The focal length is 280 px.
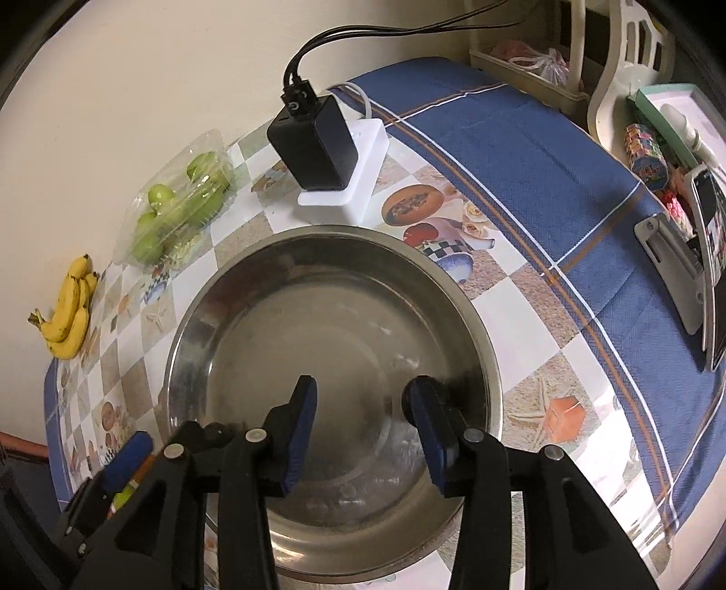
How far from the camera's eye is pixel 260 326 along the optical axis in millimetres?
205

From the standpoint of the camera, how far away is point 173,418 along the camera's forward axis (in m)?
0.170

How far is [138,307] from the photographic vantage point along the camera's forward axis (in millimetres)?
266

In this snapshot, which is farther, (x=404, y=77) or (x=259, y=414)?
(x=404, y=77)

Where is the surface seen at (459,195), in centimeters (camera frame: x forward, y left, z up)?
(20.0, -7.8, 9.4)

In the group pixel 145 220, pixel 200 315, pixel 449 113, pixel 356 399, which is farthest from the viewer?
pixel 145 220

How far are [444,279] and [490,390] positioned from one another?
6.3 centimetres

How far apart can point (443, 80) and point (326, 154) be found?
0.912 ft

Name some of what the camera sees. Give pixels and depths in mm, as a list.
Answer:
- basin wall (318, 236): 179 mm

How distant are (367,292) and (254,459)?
0.137m

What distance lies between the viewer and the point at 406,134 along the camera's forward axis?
0.789ft

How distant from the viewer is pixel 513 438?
5.36 inches

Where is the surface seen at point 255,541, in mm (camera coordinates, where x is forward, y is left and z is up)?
(40, 22, -47)

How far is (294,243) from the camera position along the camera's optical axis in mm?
185

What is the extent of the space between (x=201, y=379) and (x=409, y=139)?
29.1 cm

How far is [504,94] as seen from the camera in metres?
0.236

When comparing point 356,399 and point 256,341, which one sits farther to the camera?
point 256,341

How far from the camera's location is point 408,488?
0.143 m
